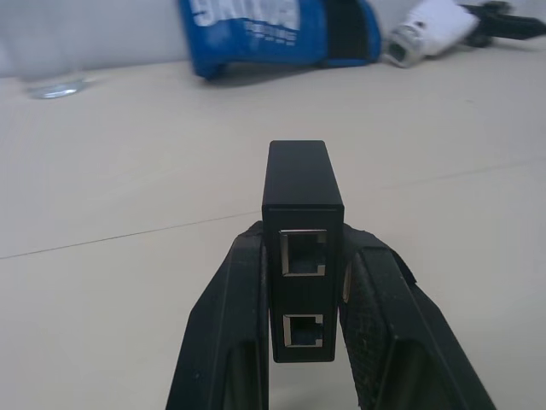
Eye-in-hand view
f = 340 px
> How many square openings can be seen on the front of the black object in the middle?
There are two square openings.
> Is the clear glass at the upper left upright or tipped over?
The clear glass is upright.
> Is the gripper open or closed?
The gripper is closed on an object between its fingers.
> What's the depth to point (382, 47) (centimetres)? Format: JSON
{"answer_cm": 50.9}
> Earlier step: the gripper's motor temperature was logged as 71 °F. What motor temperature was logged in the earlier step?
71 °F
